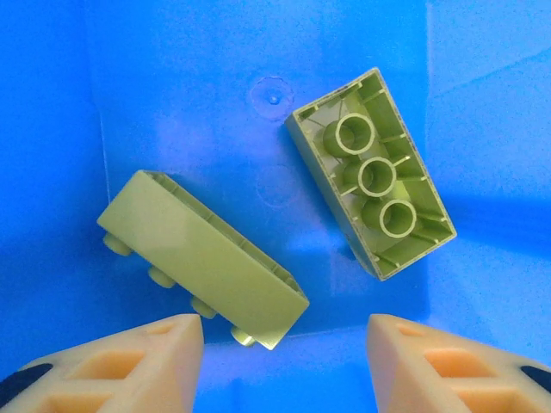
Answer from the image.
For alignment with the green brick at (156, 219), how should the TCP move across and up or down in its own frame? Go 3.6 centimetres to the left and 2.7 centimetres up.
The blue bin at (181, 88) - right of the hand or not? No
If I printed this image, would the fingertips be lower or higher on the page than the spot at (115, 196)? In the image, the fingertips appear lower than the spot at (115, 196).
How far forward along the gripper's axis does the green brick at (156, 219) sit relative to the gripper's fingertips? 1.5 centimetres in the pointing direction.
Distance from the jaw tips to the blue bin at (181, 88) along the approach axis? About 5.8 centimetres, forward only.
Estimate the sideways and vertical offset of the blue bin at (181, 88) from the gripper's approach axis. To line the gripper up with the blue bin at (181, 88) in its own frame, it should move 3.7 centimetres to the left and 5.8 centimetres up.
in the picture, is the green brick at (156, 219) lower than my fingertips No.
